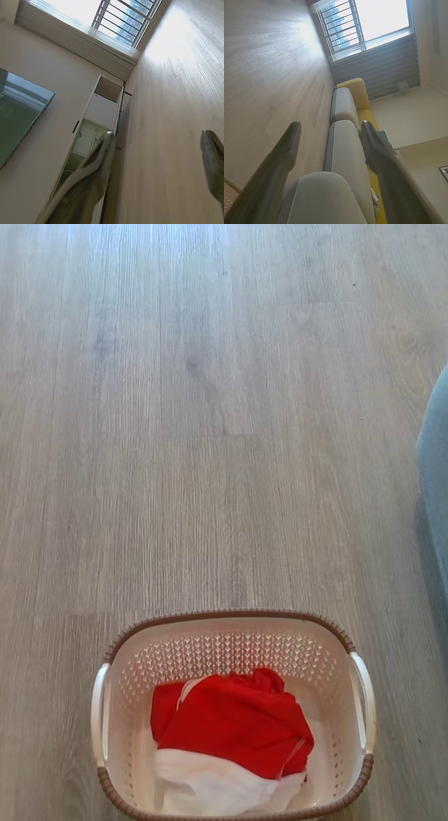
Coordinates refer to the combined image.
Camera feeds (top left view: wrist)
Prompt: Measure the surface at (111,106) to the surface at (15,92), straight line. Measure in m. Use a full sentence.
Response: In the real scene, the surface at (111,106) and the surface at (15,92) are separated by 0.93 m, point to point.

Prompt: Could you estimate how far the surface at (15,92) is from the camera (m)? Use a full sentence.
Response: In camera coordinates, the surface at (15,92) has a depth of 2.32 m.

Prompt: camera-to-surface at (111,106) minus camera-to-surface at (222,46) (m)? Use a full sentence.
Response: In this image, the surface at (111,106) is behind the surface at (222,46) by roughly 1.26 m.

Prompt: Which of the two, the surface at (153,59) or the surface at (82,41), is further from the camera? Use a full sentence.
Response: Comparing the surface at (82,41) and the surface at (153,59), the more distant object is the surface at (82,41).

Prompt: What's the as-the-crow-flies distance from the surface at (153,59) to the surface at (222,46) (m)? Use a full sentence.
Response: The surface at (222,46) lies at a distance from the surface at (153,59) of about 1.47 m.

Prompt: If you measured straight from the surface at (6,87) to the surface at (82,41) with a ruler, what would you get (m)? Use a full sentence.
Response: In the real scene, the surface at (6,87) and the surface at (82,41) are separated by 1.61 m, point to point.

Prompt: How far does the camera sit from the surface at (6,87) (m)? Tell me briefly.
Response: The depth at the surface at (6,87) is 2.32 m.

